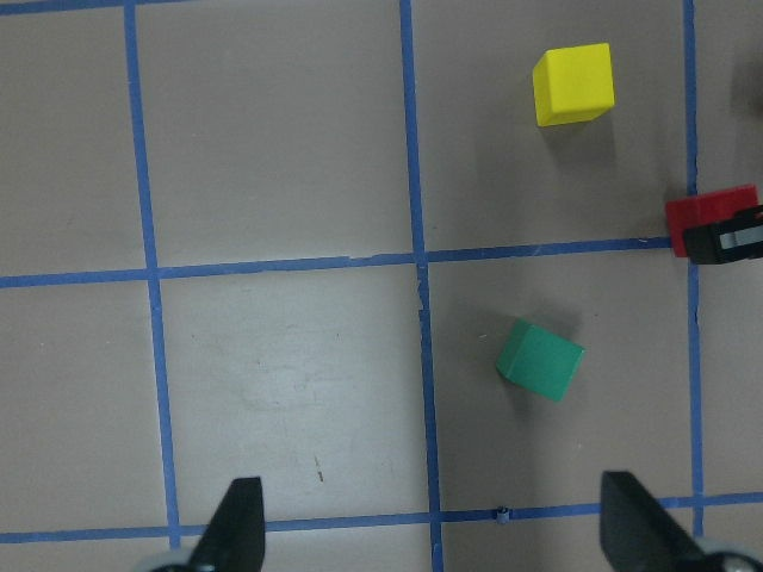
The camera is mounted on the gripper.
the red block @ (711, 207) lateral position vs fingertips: right: 10in
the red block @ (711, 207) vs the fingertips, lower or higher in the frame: higher
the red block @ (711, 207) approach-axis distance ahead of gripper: 11in
